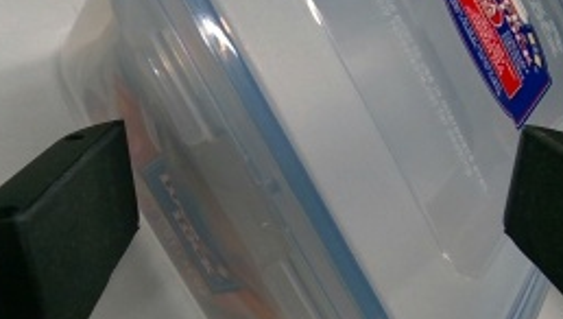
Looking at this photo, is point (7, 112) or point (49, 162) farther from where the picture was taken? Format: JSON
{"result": "point (7, 112)"}

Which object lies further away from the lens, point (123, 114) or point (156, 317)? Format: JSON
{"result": "point (156, 317)"}

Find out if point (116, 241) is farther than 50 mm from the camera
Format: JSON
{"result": true}

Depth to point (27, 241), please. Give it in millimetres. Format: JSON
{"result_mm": 63}

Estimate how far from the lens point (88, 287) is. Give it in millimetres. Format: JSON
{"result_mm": 80}

